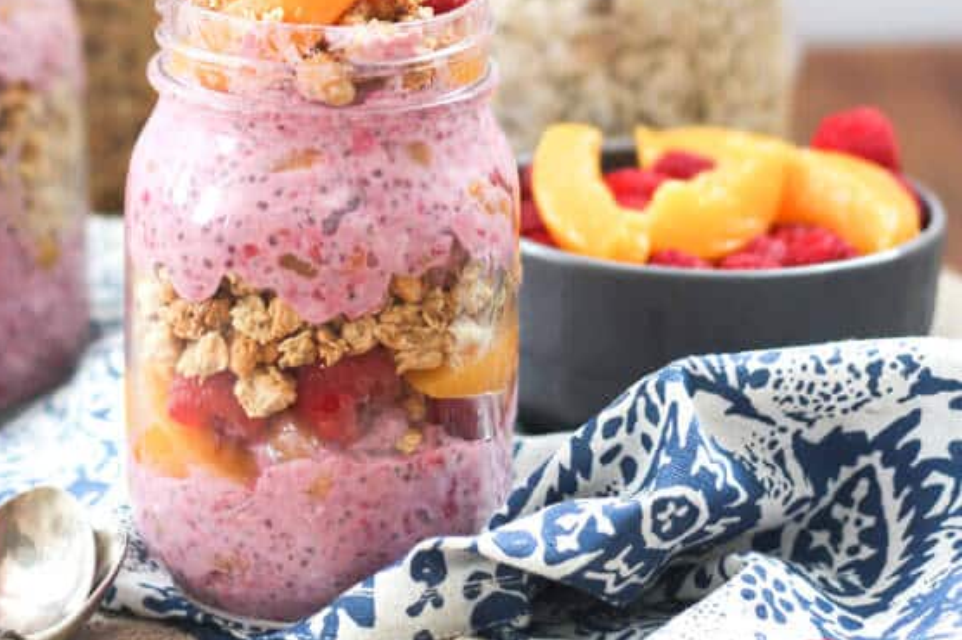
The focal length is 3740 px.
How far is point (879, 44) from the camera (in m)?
1.347
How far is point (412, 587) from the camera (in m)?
0.772
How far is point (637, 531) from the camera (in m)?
0.780
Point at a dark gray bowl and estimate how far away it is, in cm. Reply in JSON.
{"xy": [701, 313], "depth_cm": 84.3}
